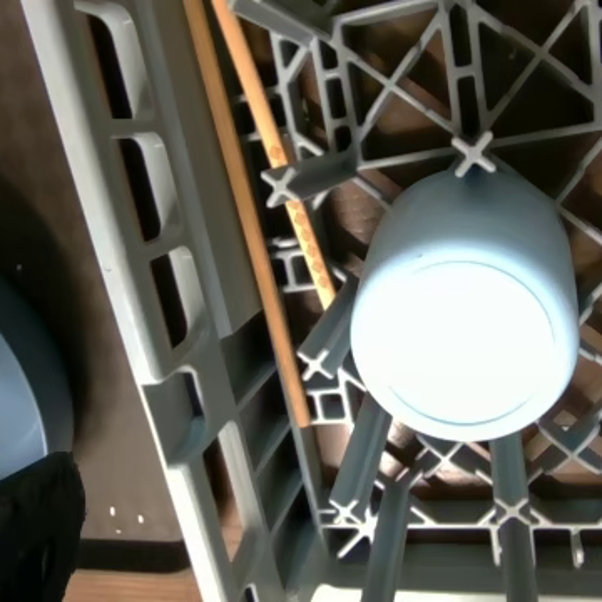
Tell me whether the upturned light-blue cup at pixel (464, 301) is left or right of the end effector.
right

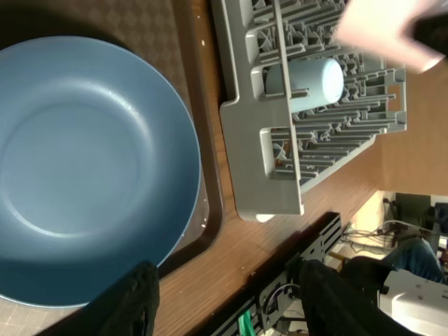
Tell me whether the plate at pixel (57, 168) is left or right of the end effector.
left

